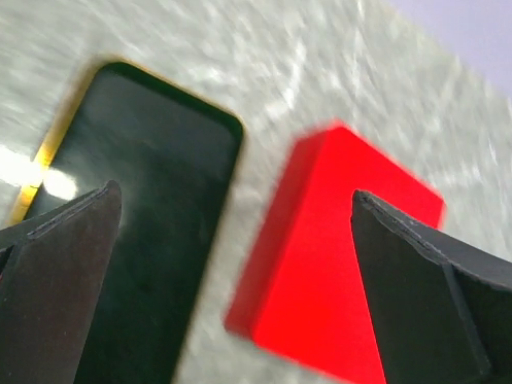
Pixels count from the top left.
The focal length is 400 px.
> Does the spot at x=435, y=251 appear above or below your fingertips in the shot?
below
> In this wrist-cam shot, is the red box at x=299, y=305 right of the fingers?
yes
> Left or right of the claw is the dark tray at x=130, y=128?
left
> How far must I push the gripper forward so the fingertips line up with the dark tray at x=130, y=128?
about 19.7 centimeters
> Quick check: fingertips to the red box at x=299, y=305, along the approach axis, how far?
about 4.9 centimeters
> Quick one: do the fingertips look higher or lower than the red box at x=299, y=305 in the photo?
higher
